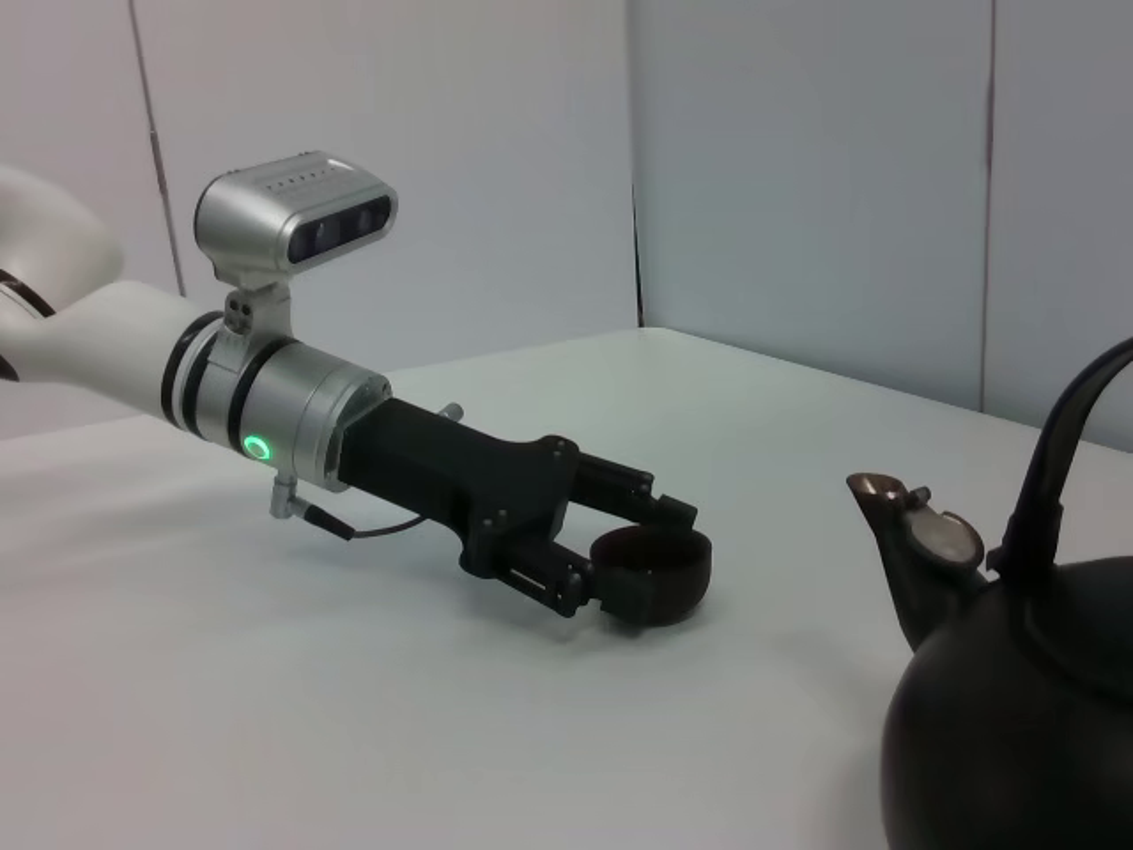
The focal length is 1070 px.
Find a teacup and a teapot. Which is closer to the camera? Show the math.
Teacup: at (650, 572), depth ≈ 42.9 cm
Teapot: at (1027, 726), depth ≈ 21.5 cm
Comparison: 21.5 < 42.9
Answer: teapot
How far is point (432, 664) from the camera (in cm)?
41.8
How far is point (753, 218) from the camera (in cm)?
85.6
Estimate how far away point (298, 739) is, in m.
0.37
